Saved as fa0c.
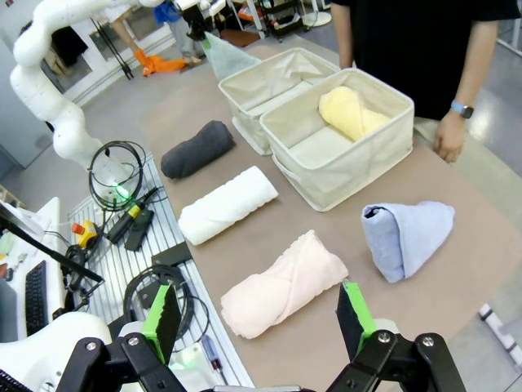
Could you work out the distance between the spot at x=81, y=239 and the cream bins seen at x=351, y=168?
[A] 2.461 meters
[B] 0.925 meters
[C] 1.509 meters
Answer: [B] 0.925 meters
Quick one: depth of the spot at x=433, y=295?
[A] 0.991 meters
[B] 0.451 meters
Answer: [B] 0.451 meters
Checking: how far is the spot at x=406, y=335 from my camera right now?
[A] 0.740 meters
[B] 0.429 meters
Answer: [B] 0.429 meters
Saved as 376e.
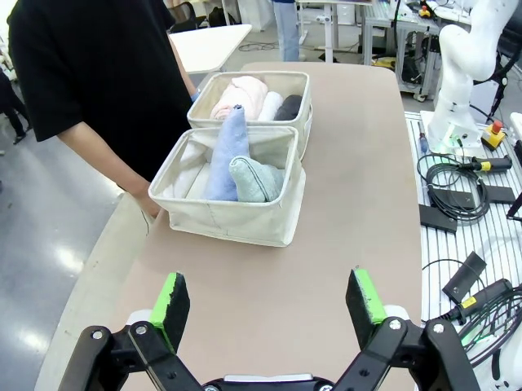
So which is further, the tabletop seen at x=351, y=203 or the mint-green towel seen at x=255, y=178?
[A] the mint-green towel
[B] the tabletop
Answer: [B] the tabletop
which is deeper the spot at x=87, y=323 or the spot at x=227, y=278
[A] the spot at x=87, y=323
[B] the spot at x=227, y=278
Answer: [A] the spot at x=87, y=323
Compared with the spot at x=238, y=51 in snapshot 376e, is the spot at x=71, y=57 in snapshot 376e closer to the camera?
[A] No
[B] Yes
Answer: [B] Yes
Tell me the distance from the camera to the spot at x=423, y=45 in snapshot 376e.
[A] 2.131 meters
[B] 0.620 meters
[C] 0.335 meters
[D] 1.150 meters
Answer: [A] 2.131 meters
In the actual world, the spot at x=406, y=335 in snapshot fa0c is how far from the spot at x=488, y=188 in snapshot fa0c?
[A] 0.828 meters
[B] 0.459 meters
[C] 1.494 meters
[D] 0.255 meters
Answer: [C] 1.494 meters
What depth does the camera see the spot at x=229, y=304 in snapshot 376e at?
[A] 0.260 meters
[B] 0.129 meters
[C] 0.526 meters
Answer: [C] 0.526 meters
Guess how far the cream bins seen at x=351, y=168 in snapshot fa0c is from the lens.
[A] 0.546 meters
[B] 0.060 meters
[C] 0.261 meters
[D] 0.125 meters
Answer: [A] 0.546 meters
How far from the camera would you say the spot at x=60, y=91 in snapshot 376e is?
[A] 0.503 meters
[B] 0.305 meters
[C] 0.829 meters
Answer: [A] 0.503 meters
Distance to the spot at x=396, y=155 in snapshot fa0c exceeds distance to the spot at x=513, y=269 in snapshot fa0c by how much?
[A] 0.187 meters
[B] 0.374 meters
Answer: [A] 0.187 meters
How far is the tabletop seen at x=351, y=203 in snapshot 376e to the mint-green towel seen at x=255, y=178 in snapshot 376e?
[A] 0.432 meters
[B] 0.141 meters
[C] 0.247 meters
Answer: [C] 0.247 meters
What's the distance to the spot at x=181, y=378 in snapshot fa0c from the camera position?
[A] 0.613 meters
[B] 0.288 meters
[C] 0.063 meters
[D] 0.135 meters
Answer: [A] 0.613 meters
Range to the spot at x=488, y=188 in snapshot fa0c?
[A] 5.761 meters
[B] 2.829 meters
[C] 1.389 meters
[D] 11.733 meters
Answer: [C] 1.389 meters
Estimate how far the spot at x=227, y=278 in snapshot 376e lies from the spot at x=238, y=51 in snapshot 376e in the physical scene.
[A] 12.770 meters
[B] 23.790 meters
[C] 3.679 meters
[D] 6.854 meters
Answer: [C] 3.679 meters
